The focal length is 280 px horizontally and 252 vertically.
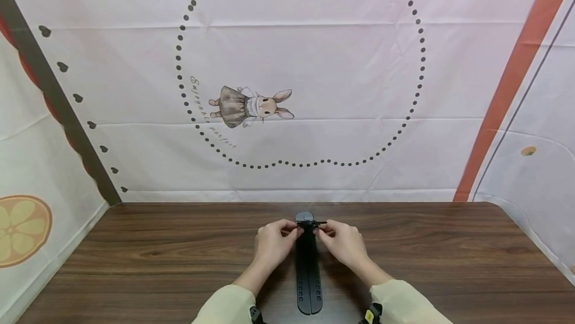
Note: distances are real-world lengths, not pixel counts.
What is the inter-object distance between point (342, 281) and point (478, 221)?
1.270 ft

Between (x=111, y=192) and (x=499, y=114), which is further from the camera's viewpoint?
(x=111, y=192)

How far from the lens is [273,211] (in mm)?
686

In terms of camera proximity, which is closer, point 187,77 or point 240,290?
point 240,290

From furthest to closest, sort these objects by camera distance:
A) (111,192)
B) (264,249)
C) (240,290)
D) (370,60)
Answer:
(111,192), (370,60), (264,249), (240,290)

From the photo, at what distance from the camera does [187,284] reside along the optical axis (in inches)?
20.22

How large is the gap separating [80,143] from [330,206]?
58.8 centimetres

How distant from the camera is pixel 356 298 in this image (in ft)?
1.569

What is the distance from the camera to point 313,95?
0.575m

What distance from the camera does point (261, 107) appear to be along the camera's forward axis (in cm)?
59.0

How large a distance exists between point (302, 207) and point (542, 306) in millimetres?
494

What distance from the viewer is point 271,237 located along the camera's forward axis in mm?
489

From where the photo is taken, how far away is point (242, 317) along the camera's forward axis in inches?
14.89

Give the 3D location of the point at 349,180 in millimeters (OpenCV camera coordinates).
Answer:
(154, 51, 673)

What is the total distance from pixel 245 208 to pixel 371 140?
35.8cm

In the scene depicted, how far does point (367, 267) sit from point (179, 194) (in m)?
0.498

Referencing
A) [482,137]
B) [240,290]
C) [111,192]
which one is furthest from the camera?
[111,192]

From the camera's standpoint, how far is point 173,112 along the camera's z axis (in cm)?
57.8

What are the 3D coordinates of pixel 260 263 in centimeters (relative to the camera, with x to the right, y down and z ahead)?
(-4.3, 18.2, 44.4)

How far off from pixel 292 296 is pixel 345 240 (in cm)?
14.9

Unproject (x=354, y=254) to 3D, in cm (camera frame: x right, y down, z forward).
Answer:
(11.5, 17.3, 45.6)

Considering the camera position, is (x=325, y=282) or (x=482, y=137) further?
(x=482, y=137)

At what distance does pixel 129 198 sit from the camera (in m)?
0.713
